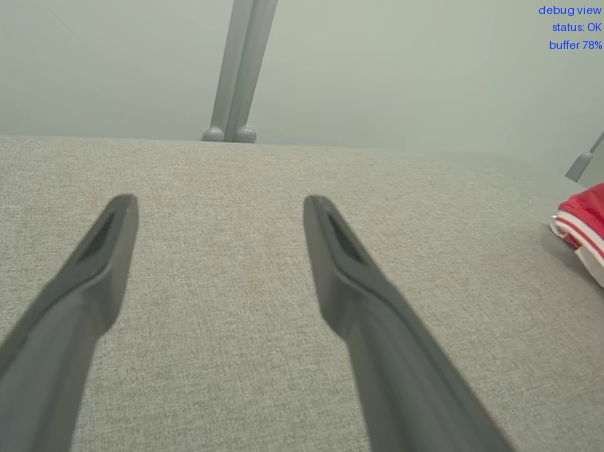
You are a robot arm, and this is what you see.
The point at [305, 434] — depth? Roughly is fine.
It's 20 cm away.
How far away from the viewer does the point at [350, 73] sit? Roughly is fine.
I'd estimate 78 cm.
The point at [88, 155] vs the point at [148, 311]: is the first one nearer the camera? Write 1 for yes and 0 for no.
0
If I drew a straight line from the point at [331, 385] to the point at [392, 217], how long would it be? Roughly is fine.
Best guess: 18 cm.
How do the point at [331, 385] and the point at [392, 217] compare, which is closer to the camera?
The point at [331, 385], by the look of it.
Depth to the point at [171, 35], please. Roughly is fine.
About 59 cm.
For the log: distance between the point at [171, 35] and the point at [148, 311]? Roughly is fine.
Around 51 cm.
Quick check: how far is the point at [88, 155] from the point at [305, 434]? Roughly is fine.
Just about 27 cm.
